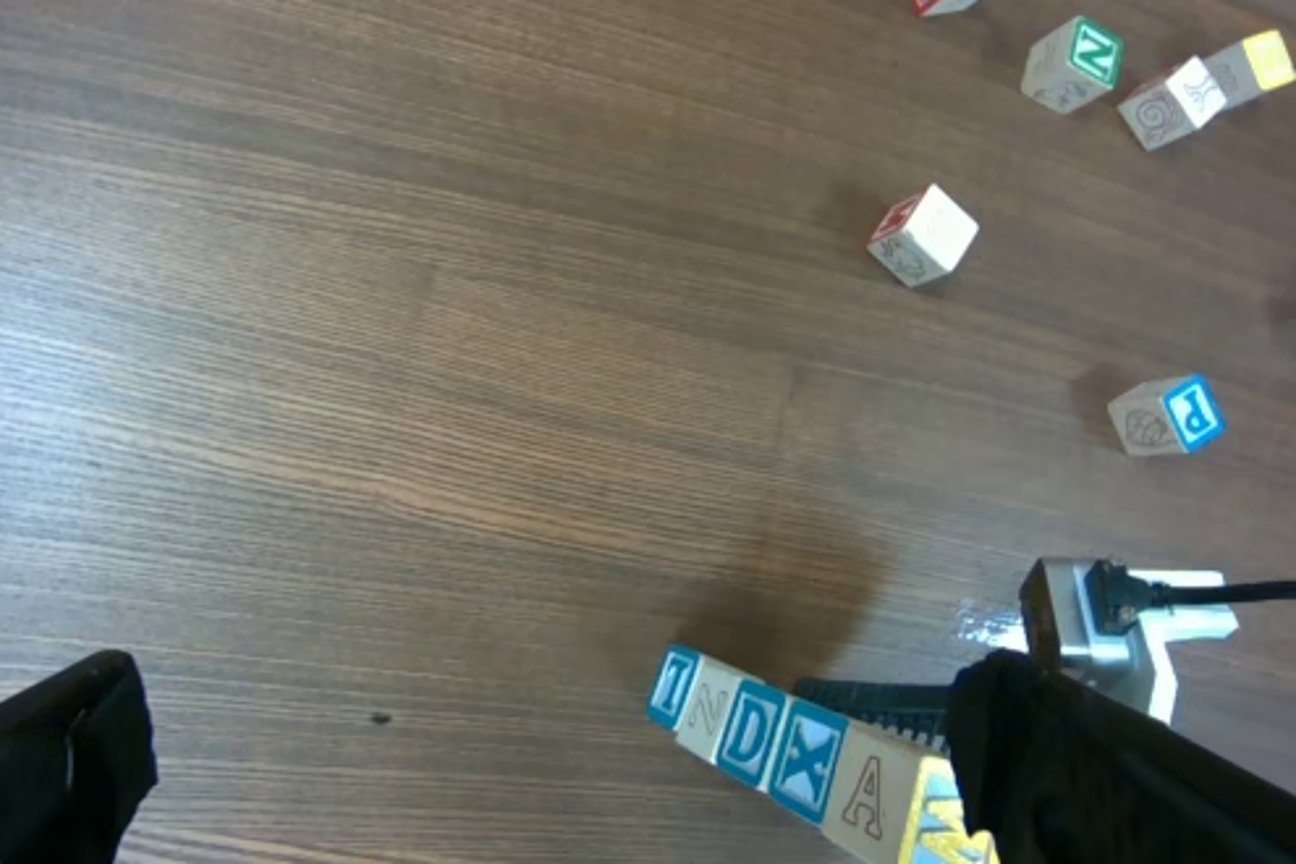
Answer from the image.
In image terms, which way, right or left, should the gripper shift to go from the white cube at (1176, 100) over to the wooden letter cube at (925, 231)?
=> Left
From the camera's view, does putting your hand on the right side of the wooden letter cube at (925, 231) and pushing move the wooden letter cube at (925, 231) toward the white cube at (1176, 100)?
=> No
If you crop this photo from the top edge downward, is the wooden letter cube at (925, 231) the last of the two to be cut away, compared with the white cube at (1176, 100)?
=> Yes
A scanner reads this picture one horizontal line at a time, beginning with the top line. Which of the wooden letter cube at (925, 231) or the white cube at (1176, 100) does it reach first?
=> The white cube
